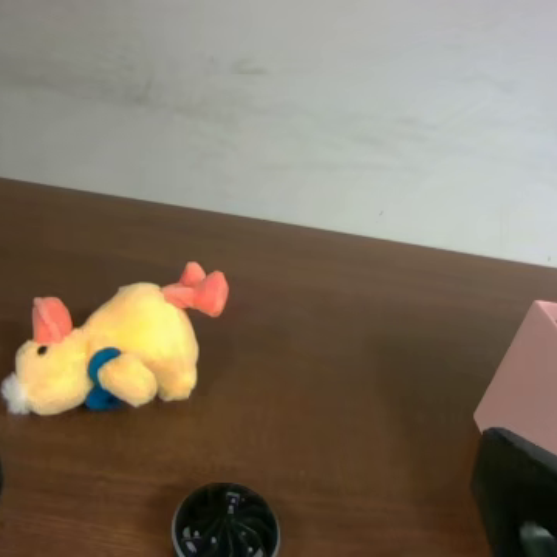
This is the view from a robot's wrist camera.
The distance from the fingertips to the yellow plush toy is 219mm.
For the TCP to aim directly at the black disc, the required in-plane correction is 6mm to the left and 137mm down.
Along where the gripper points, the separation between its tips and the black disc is 91mm.
